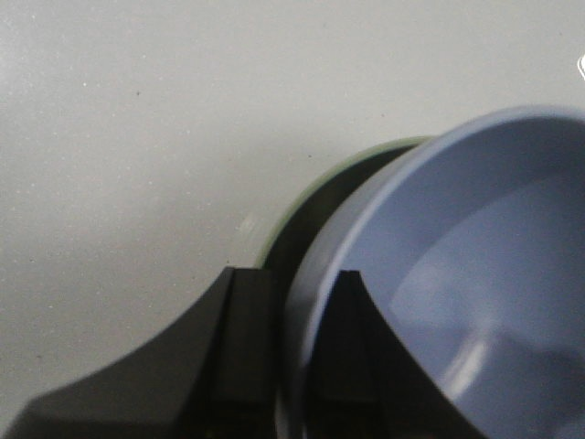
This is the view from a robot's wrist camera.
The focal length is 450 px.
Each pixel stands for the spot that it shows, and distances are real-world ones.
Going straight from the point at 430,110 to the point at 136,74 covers 136 millimeters.
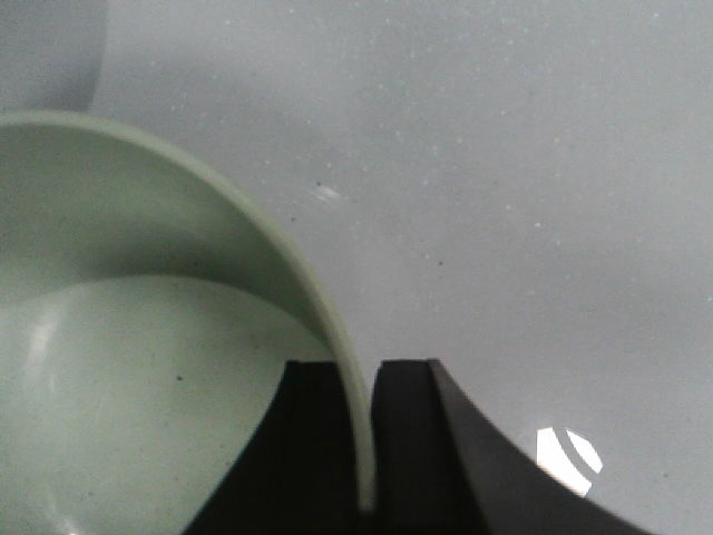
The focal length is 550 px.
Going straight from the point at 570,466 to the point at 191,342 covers 110 millimeters.
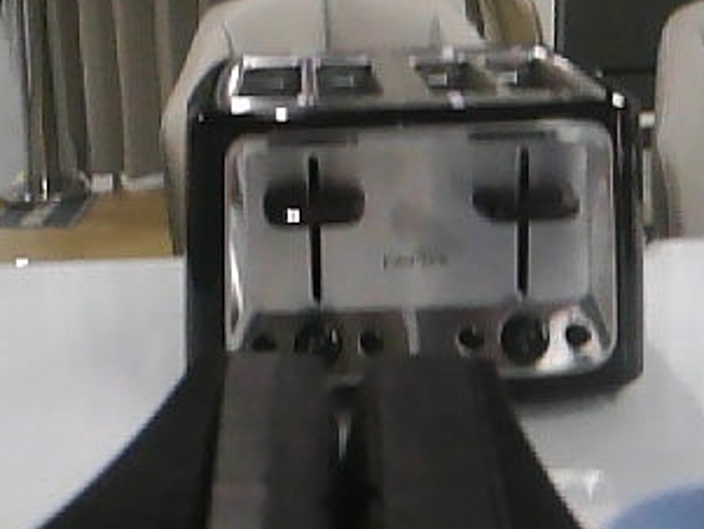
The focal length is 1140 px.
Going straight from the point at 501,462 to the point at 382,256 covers 541 millimeters.
